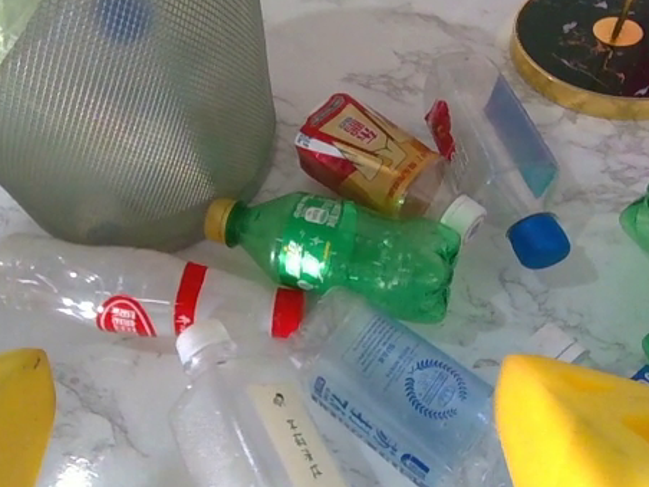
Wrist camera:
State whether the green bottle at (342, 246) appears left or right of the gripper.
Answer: right
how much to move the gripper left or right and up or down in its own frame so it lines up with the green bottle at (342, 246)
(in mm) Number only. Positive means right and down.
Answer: 39, 109
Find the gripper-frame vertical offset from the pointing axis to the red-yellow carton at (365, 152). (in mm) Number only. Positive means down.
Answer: 76
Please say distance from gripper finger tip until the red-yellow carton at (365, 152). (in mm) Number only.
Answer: 286
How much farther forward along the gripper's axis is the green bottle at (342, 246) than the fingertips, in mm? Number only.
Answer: 210
